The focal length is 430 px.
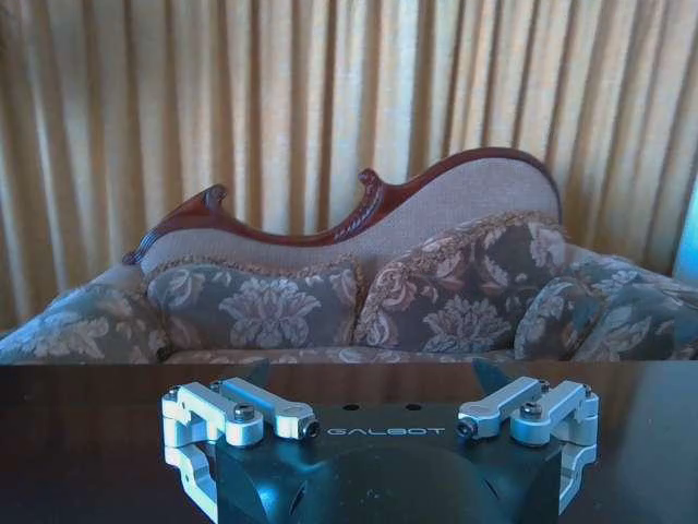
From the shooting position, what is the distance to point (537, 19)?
81.48 inches

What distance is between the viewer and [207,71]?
1933 mm

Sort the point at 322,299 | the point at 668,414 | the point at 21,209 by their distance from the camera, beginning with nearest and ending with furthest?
the point at 668,414
the point at 322,299
the point at 21,209

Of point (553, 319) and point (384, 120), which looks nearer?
point (553, 319)

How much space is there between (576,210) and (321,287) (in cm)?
166.4

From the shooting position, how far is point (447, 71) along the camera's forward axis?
2072mm

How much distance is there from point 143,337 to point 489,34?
201.5 centimetres

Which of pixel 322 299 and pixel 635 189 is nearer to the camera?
pixel 322 299

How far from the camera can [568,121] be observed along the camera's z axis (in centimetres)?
221.2

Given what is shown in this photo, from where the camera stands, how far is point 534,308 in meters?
1.37

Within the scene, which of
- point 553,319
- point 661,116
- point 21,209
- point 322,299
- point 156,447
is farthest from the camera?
point 661,116

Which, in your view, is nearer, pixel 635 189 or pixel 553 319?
pixel 553 319

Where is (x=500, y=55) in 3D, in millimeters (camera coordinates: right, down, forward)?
(736, -1049, 2098)

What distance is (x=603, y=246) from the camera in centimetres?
240.7

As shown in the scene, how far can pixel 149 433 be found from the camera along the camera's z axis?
0.37 meters

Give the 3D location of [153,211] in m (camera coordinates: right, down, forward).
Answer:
(-0.962, -0.278, 2.086)

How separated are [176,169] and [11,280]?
95.4cm

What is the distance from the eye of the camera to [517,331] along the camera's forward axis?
1.41 m

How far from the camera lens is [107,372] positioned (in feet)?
1.52

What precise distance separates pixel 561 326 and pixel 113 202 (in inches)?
78.52

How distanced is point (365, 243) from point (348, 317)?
321 mm

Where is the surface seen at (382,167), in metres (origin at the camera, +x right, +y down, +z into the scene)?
(0.155, -0.492, 2.101)

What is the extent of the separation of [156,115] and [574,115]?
2068mm
